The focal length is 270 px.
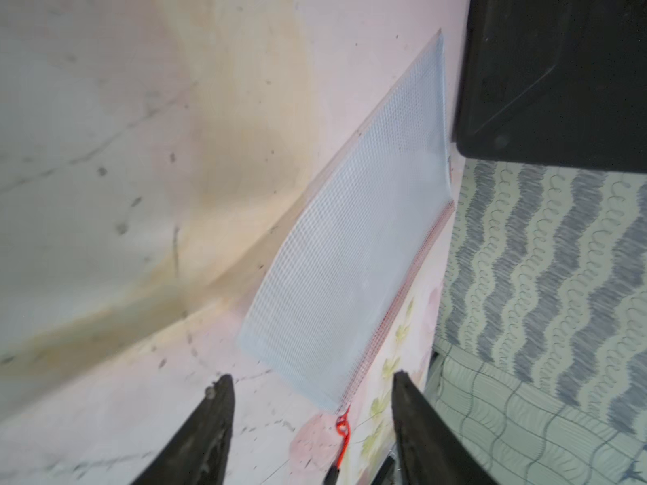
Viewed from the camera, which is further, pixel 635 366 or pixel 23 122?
pixel 635 366

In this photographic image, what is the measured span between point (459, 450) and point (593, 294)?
428mm

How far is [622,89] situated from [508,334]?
36.3 cm

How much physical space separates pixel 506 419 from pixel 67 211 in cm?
65.8

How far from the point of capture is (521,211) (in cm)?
38.0

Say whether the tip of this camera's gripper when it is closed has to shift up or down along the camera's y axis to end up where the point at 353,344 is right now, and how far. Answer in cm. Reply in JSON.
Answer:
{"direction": "down", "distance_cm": 2.8}

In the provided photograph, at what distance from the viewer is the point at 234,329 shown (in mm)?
123

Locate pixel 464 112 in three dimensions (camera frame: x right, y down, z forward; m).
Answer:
(0.128, -0.112, 0.251)

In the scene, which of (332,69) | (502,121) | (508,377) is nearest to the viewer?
(332,69)

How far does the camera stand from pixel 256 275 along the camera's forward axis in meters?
0.124

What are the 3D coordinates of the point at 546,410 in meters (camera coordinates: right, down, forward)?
(0.353, 0.250, 0.450)

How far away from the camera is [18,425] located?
73 mm

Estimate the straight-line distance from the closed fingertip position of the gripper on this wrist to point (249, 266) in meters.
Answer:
0.054

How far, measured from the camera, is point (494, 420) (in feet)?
1.704

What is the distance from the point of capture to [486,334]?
18.56 inches

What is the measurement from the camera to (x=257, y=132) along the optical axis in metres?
0.104

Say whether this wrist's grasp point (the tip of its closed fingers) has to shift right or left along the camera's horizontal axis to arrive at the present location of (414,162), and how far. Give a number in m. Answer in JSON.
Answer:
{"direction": "right", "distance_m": 0.075}

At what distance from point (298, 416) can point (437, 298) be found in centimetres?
27.3

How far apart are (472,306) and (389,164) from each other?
38.1 cm

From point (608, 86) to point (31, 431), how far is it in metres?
0.334

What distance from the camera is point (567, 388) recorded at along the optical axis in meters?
0.418

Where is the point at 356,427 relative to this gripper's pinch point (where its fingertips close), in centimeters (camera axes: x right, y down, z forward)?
(3.6, 12.9, 18.7)

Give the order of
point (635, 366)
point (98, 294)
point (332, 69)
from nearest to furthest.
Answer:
point (98, 294)
point (332, 69)
point (635, 366)

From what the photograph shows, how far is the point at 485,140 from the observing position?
0.249 meters

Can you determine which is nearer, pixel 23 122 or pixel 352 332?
pixel 23 122

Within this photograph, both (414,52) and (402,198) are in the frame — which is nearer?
(414,52)

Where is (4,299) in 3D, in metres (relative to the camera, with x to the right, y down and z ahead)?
(-0.078, 0.013, 0.064)
